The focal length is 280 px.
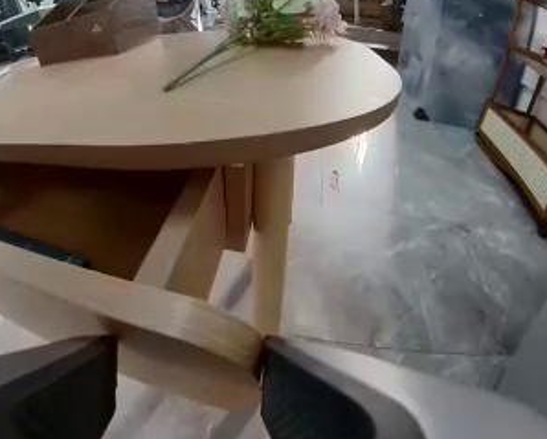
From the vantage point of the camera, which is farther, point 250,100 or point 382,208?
point 382,208

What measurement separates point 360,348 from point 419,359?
0.12 metres

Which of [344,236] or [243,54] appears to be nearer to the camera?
[243,54]

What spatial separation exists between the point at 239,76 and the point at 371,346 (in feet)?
1.66

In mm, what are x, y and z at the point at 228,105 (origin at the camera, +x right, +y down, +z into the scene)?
(-25, -68, 156)

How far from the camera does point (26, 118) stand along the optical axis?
0.492ft

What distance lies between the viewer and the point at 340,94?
0.583ft

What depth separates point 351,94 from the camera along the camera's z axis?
17.9cm

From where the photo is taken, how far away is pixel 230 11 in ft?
1.05

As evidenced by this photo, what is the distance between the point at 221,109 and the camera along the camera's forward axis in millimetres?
153

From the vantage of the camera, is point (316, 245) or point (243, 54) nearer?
point (243, 54)

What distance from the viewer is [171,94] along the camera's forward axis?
6.81 inches

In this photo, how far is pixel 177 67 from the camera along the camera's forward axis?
238 millimetres

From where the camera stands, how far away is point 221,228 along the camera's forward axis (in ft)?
0.66

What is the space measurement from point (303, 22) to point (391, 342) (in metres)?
0.54

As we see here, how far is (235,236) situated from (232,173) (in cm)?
6.0

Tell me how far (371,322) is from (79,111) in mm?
580

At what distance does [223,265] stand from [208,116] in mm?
499

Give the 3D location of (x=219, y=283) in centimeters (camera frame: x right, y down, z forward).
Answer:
(-11.1, 13.8, 57.5)

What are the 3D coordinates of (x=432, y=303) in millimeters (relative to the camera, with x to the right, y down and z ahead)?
(345, 179, 582)

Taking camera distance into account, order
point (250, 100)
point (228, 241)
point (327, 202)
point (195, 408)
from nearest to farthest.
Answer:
point (250, 100) → point (228, 241) → point (195, 408) → point (327, 202)

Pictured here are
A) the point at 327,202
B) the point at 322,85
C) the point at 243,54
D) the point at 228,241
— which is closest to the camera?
the point at 322,85

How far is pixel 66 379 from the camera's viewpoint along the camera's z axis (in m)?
0.05
